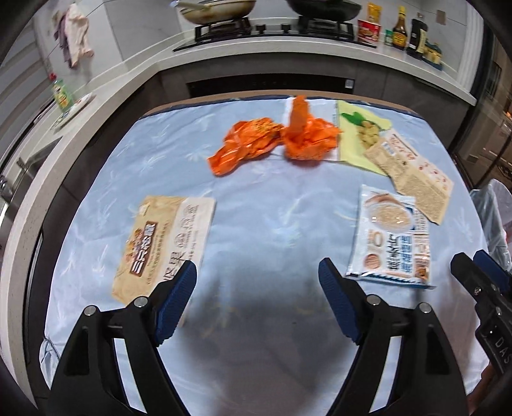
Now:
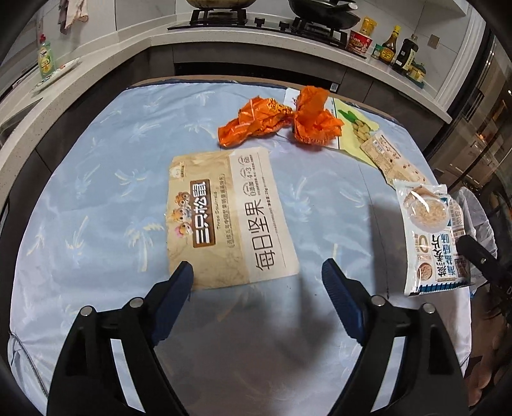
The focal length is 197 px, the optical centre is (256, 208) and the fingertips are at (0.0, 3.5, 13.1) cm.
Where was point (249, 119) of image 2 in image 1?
[235, 146]
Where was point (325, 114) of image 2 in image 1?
[314, 126]
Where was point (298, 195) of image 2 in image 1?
[286, 219]
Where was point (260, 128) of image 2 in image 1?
[250, 152]
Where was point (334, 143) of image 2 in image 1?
[333, 154]
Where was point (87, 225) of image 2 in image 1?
[107, 252]
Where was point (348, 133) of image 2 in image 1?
[350, 140]
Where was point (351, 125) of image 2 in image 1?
[355, 129]
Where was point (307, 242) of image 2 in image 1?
[291, 268]
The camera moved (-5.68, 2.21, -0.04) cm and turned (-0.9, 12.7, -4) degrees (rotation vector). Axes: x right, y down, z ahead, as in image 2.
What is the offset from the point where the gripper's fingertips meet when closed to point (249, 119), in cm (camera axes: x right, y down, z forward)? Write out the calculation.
In image 1: (235, 146)
Lens distortion: small
With the camera's turn undone = (235, 146) rotated by (0.9, -12.7, 4) degrees = (194, 137)
Parallax in x = 194 - 249 = -55 px
Pixels from centre = 194 - 256 = -62 px
Depth = (focal length * move right - pixels from centre * move ahead) / parallax = (197 * (-5.68) - (-62) * (-0.04)) / (-55) = (-1118.96 - 2.48) / (-55) = -1121.44 / (-55) = 20.4 cm
Right of the camera ≈ -0.7 cm
Down from the camera ≈ -9.8 cm
From the fingertips = (right, down, depth) - fingertips = (-0.7, -9.8, 20.4) - (0.0, 3.5, 13.1) = (-0.7, -13.3, 7.3) cm
Between the fingers? no
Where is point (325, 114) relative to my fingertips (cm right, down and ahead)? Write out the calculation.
In image 1: (314, 126)
Lens distortion: too large to triangulate
Depth ≈ 20.7 cm
Right of the camera ≈ 8.3 cm
Down from the camera ≈ -11.2 cm
From the fingertips = (right, down, depth) - fingertips = (8.3, -11.2, 20.7) - (0.0, 3.5, 13.1) = (8.3, -14.7, 7.6) cm
Between the fingers? no
